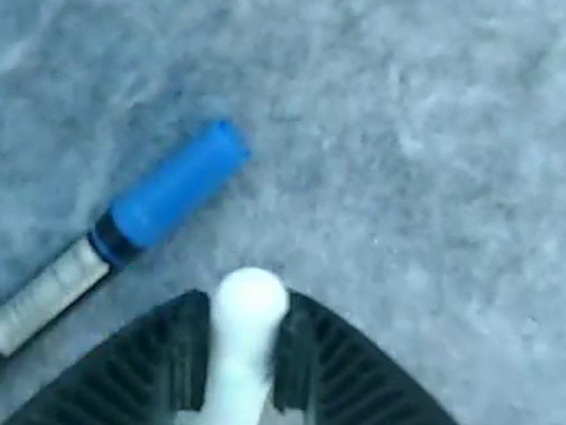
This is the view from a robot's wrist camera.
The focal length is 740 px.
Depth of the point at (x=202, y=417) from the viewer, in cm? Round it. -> Approx. 14 centimeters.
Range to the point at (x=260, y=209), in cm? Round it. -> Approx. 14 centimeters.
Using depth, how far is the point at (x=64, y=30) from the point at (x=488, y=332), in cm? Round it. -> Approx. 10 centimeters.
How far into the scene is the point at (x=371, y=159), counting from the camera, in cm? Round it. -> Approx. 13 centimeters.
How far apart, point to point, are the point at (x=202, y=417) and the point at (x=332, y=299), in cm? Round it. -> Approx. 3 centimeters.
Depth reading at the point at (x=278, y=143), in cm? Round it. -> Approx. 13 centimeters.
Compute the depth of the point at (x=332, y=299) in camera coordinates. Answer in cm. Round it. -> Approx. 14 centimeters.
